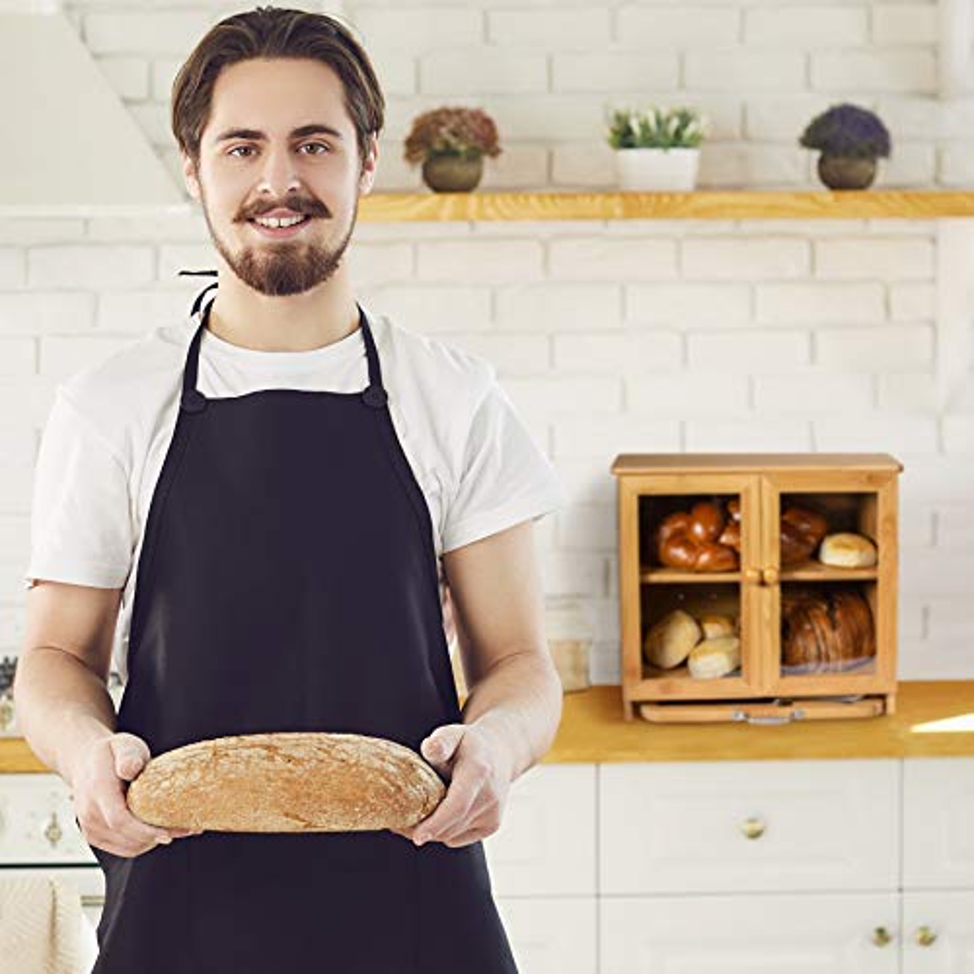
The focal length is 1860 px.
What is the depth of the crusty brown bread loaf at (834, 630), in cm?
330.9
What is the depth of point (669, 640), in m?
3.328
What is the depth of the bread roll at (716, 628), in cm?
333.2
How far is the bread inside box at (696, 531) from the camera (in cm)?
336.5
